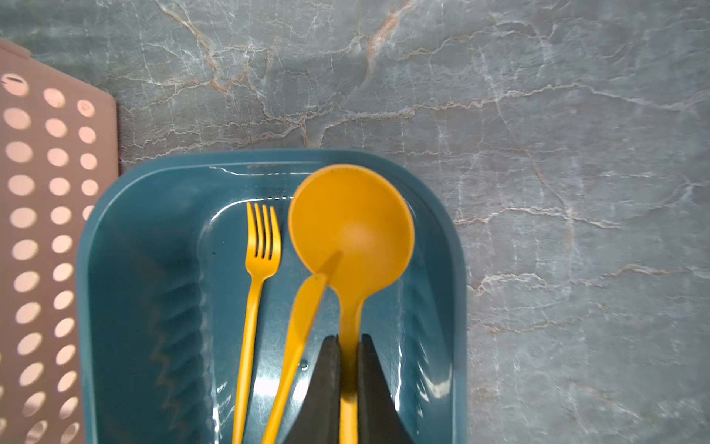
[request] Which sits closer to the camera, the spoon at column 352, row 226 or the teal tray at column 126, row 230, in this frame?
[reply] The spoon.
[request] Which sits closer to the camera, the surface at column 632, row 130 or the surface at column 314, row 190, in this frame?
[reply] The surface at column 314, row 190.
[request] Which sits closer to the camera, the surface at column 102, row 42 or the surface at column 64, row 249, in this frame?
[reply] The surface at column 64, row 249.
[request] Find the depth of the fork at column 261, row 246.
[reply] 16.2 cm.
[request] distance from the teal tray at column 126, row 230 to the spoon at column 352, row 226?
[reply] 11.0 cm.
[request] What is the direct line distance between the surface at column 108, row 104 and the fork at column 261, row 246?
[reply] 13.2 cm.
